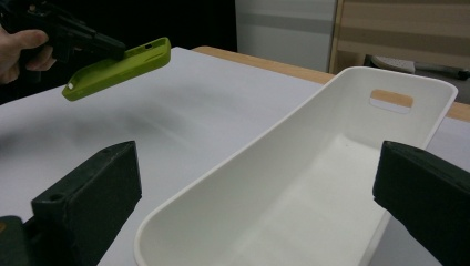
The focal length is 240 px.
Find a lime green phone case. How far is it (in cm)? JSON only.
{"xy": [145, 58], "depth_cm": 32.9}
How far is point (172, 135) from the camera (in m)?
0.356
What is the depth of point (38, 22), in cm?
28.8
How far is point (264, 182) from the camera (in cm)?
20.9
